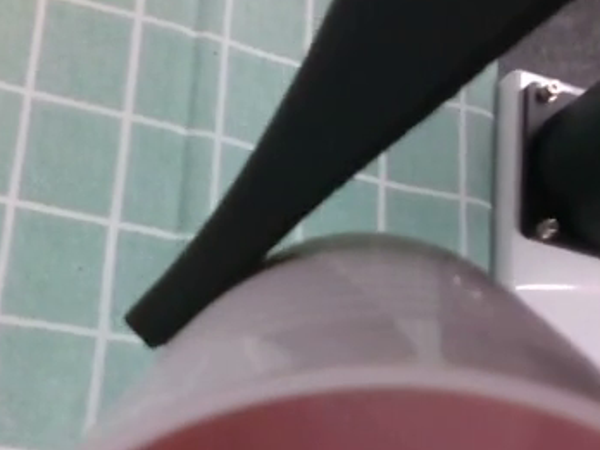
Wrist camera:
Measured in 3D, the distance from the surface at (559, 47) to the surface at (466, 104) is 71 mm.
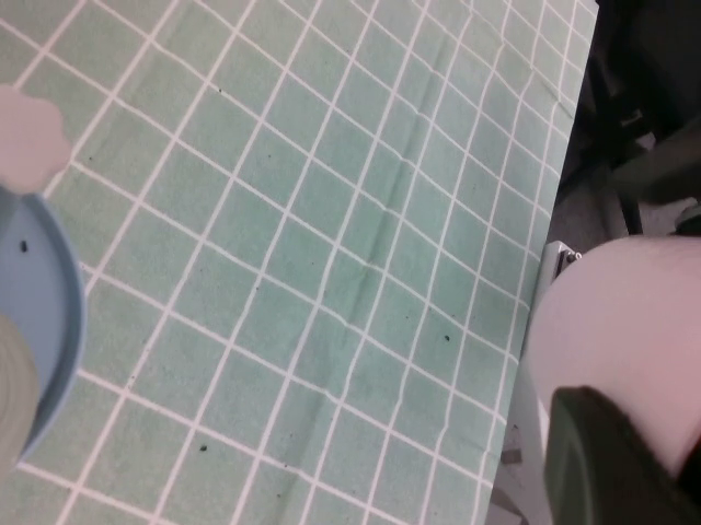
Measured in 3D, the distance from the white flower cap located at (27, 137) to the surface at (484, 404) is 352 mm.
